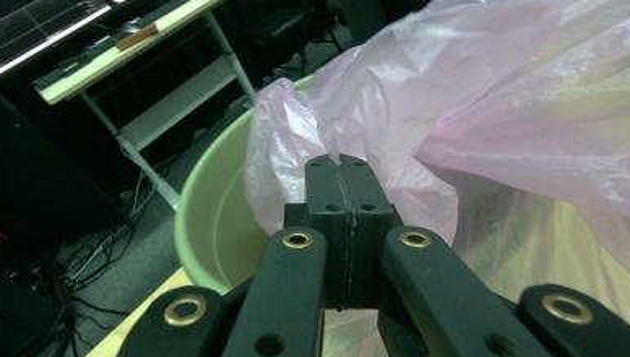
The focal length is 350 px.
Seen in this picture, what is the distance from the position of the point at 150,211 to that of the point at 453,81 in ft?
6.309

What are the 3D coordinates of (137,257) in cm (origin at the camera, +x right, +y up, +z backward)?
(-81.6, -36.1, -158.8)

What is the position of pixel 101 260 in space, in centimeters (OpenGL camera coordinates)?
(-102.6, -39.4, -165.6)

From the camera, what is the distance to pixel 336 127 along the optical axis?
0.481 feet

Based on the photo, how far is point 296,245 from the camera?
7.3 centimetres

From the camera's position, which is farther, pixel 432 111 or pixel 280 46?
pixel 280 46

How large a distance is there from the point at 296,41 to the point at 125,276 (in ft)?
5.588

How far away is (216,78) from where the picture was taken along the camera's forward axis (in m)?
2.009

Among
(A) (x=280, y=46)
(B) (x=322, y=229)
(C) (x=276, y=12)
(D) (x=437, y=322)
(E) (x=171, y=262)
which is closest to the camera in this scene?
(D) (x=437, y=322)

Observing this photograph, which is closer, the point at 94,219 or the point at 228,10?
the point at 94,219

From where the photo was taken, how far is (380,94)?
0.143 metres

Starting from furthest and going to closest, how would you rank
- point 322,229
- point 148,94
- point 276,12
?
1. point 276,12
2. point 148,94
3. point 322,229

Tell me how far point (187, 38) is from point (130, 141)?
619 millimetres

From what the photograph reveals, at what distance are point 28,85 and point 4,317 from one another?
90.4cm

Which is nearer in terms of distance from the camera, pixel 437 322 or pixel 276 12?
pixel 437 322

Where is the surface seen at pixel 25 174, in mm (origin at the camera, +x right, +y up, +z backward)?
(-1165, 16, -1377)

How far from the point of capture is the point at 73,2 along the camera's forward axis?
1.477 metres

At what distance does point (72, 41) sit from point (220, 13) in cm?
74.0

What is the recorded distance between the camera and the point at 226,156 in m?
0.266

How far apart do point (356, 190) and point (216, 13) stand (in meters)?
2.074

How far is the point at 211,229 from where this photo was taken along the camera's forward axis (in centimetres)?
23.4

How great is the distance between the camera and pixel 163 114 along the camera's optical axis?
185.4 cm

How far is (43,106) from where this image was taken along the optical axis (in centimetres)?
146.5
